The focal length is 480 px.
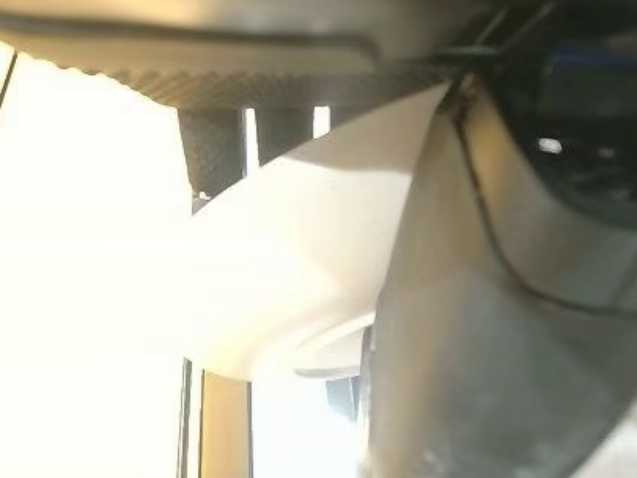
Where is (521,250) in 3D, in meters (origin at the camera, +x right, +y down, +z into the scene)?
(0.023, 0.001, 0.055)

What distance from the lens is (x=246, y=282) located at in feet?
0.312

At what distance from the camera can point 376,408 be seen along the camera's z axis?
0.285ft

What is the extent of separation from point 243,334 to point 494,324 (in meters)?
0.059

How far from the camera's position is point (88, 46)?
5.3 centimetres

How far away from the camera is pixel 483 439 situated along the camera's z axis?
74 millimetres

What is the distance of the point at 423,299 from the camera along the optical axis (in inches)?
2.71

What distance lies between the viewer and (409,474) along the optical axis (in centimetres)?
8.6

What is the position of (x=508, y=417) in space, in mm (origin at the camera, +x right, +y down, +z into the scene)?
(27, 26, 70)

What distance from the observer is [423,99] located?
0.067 m

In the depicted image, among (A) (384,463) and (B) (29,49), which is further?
(A) (384,463)

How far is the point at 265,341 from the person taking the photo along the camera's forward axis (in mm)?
104

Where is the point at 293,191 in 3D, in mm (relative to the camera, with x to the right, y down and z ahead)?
(-4, -8, 81)

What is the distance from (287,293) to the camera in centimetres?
9.4

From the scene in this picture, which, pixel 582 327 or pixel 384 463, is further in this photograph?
pixel 384 463

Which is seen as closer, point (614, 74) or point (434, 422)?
point (614, 74)

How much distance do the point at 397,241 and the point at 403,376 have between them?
22mm

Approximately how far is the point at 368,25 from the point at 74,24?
3.0cm

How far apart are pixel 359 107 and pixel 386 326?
3.6 centimetres

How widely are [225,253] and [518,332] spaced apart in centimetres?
5.4

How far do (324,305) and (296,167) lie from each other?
30 millimetres
